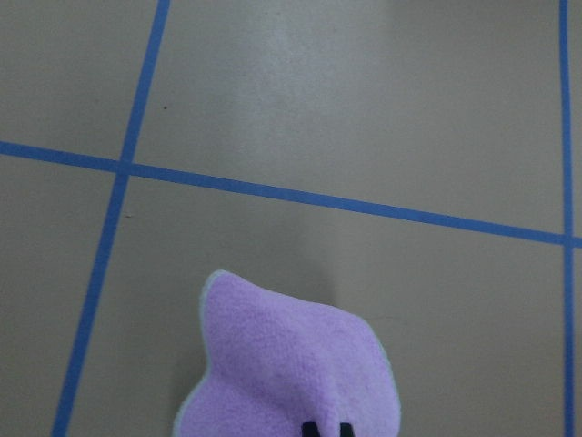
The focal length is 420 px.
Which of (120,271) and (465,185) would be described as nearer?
(120,271)

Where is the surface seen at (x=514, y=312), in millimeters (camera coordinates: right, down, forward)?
(195, 84, 369)

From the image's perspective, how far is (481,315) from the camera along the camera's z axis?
363mm

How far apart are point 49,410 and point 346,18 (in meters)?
0.405

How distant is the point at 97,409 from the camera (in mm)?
298

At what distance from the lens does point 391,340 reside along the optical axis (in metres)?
0.345

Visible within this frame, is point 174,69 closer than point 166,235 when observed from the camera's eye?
No

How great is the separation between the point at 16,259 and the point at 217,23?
25.4 cm

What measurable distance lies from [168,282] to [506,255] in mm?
294

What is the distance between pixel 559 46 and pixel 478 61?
0.101 meters

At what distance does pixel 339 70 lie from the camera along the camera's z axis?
386 millimetres

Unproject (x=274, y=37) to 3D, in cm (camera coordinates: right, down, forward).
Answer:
(-1.6, -16.2, 38.1)

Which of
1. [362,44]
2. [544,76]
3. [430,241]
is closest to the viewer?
[430,241]

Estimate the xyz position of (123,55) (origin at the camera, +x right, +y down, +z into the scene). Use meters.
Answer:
(-0.142, -0.136, 0.353)

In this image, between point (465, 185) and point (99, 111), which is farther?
point (465, 185)

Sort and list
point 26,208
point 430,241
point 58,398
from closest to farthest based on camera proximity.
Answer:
point 58,398, point 26,208, point 430,241

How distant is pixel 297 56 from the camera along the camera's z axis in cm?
38.2

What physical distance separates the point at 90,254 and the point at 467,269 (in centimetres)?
31.2

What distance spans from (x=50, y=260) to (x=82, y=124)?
11.0 centimetres

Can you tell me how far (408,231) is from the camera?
36.7 cm

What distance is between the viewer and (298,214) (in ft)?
1.157

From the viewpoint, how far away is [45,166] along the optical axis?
325 mm

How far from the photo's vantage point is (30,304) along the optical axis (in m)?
0.304
